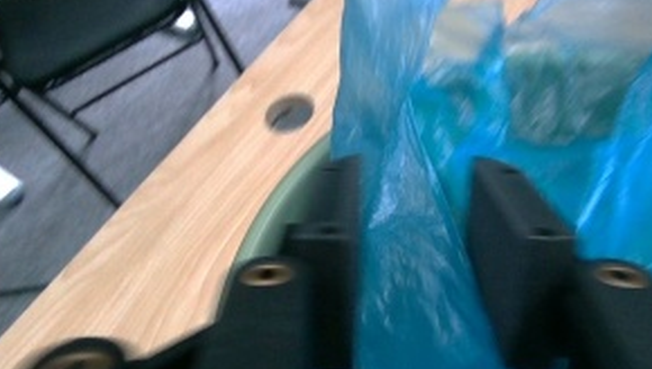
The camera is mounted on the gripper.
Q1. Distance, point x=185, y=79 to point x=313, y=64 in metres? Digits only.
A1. 1.110

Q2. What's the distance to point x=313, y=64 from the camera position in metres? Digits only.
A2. 0.518

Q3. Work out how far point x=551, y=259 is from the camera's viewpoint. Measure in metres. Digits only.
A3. 0.071

